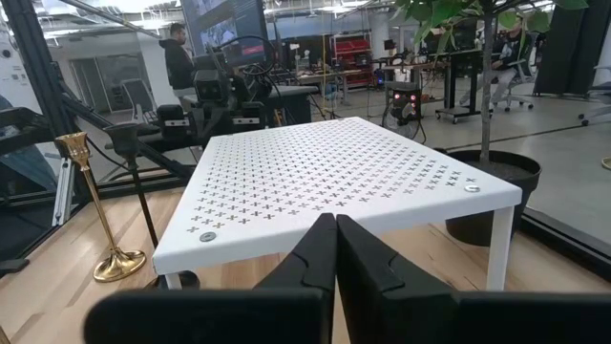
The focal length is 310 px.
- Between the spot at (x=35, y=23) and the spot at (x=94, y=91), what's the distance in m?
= 3.67
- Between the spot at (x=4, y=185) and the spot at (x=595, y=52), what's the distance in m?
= 6.77
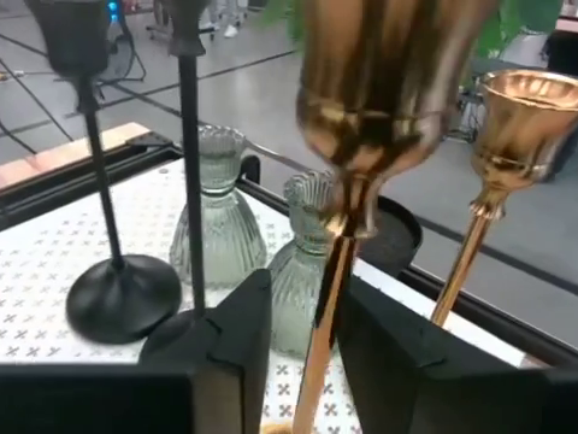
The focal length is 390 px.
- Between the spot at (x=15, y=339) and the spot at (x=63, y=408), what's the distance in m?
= 0.23
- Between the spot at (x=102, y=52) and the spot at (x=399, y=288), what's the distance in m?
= 0.22
